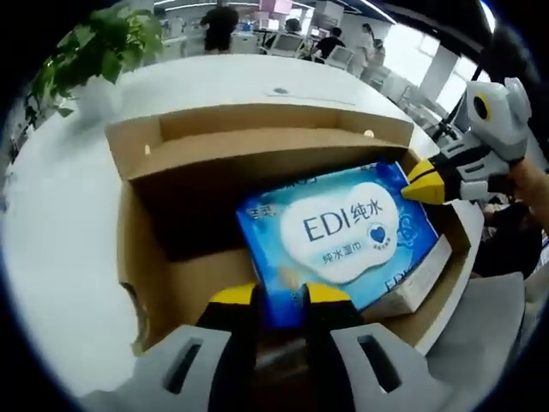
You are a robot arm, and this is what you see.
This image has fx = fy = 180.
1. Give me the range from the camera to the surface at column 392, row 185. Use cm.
15.9 cm
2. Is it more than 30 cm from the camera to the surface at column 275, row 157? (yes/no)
No
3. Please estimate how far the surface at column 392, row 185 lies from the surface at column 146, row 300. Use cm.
21.7 cm
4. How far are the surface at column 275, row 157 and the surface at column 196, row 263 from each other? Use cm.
11.3 cm
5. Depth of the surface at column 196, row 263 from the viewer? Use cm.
14.3 cm
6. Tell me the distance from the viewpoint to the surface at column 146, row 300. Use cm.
6.4 cm
